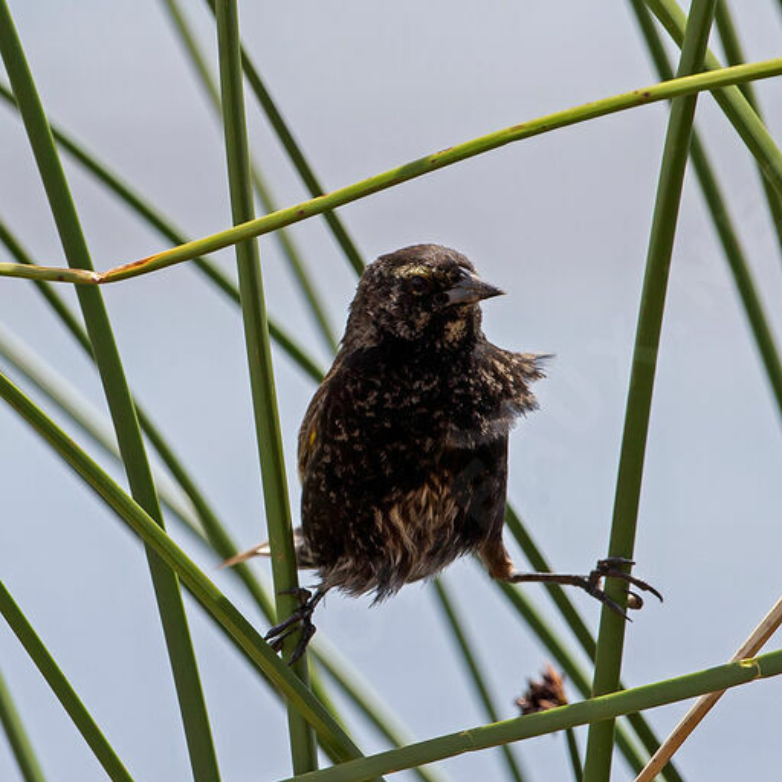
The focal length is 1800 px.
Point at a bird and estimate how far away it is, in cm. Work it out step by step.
Location: (413, 442)
Endpoints: (391, 594), (440, 246)
Span in pixels = sqrt((440 - 391)^2 + (594 - 246)^2) = 351 px
True span: about 9.2 cm
Depth = focal length * true span / span in pixels = 1800 * 9.2 / 351 = 47.2 cm
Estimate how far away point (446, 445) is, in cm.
46.2
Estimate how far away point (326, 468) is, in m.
0.473
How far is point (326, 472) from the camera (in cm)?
47.4
